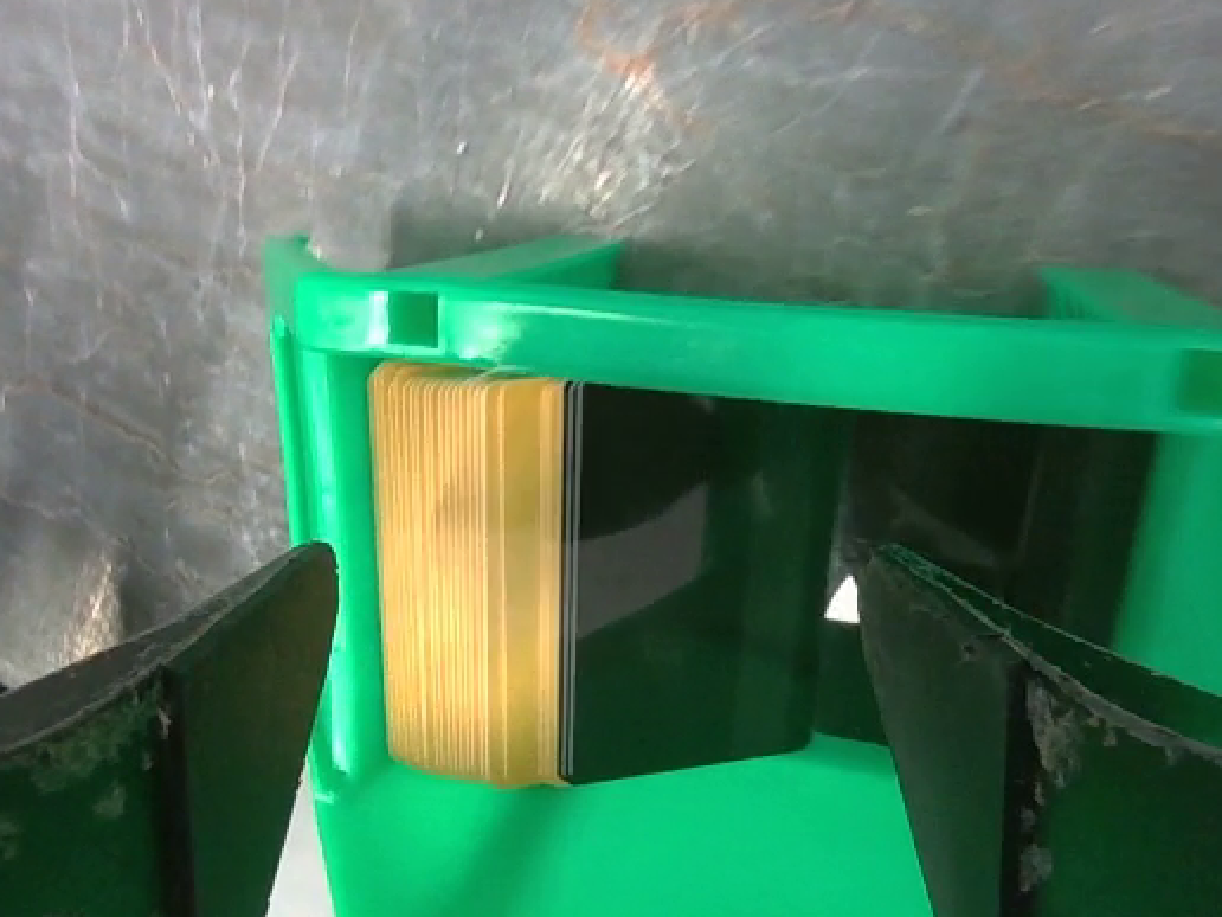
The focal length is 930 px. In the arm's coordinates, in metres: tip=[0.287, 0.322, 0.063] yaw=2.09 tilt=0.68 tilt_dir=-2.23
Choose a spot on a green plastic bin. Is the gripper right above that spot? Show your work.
Green plastic bin: at (749, 889)
Going straight down, the gripper lands at: (619, 534)
Offset right in the picture ≈ 0.027 m
Offset up in the picture ≈ -0.062 m
Picture right, in the arm's axes = (cos(yaw), sin(yaw)) = (cos(2.09), sin(2.09)) = (-0.496, 0.868)
Picture up, in the arm's axes = (-sin(yaw), cos(yaw)) = (-0.868, -0.496)
Move = offset right × picture right + offset up × picture up = 0.027 × (-0.496, 0.868) + (-0.062) × (-0.868, -0.496) = (0.040, 0.054) m
Target = tip + move = (0.287, 0.322) + (0.040, 0.054) = (0.327, 0.376) m
Distance to move = √(0.040² + 0.054²) = 0.067 m
Lined up (within 0.02 m)? 0.067 ≥ 0.02, so no
